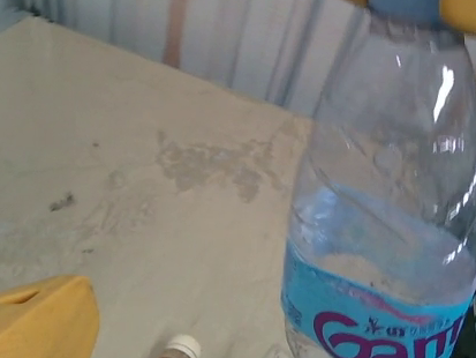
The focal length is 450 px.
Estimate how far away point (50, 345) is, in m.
0.08
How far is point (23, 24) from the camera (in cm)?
74.2
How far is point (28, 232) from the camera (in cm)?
48.0
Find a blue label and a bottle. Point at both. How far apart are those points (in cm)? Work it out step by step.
Blue label: at (388, 341), depth ≈ 14.9 cm
Bottle: at (386, 221), depth ≈ 14.1 cm
Difference in the image plane ≈ 4.2 cm
Depth difference = 14.9 − 14.1 = 0.8 cm
Straight-line distance = √(difference in the image plane² + depth difference²) = √(4.2² + 0.8²) = 4.3 cm
